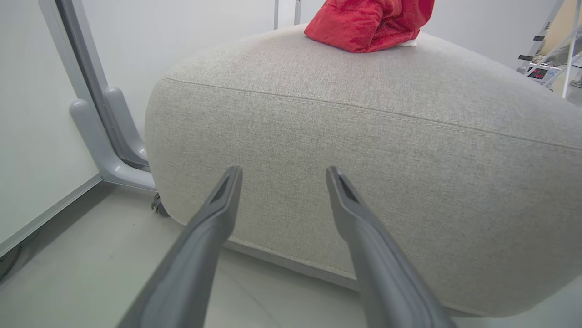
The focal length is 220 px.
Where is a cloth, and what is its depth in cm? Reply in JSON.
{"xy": [358, 25], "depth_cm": 25.2}
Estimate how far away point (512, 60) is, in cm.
99.0
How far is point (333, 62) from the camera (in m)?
0.247
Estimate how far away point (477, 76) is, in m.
0.231
